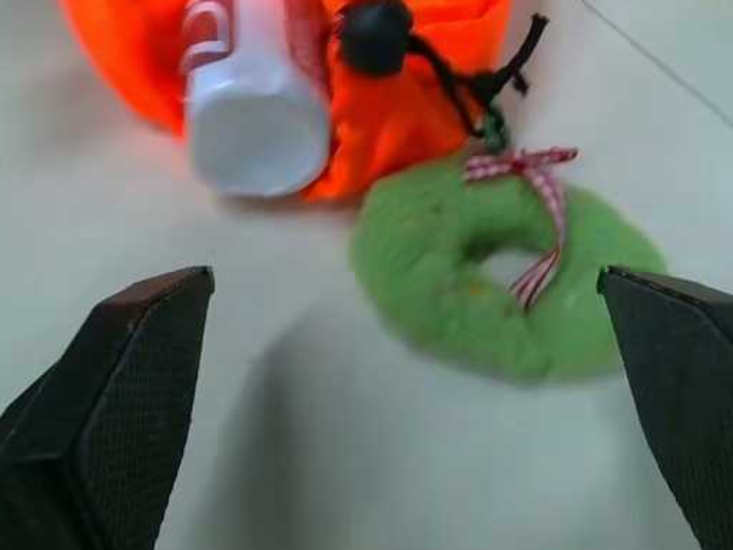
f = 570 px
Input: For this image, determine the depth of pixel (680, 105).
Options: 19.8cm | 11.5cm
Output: 19.8cm
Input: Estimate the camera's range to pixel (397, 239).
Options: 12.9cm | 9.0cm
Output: 12.9cm
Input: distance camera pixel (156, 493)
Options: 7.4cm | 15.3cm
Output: 7.4cm
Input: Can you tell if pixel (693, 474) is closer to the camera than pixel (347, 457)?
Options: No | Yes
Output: Yes
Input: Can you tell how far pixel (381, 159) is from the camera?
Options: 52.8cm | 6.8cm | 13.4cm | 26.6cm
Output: 13.4cm
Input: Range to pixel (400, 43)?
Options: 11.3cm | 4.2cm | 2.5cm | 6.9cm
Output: 11.3cm
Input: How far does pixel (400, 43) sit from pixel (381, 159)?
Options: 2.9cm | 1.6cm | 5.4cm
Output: 2.9cm
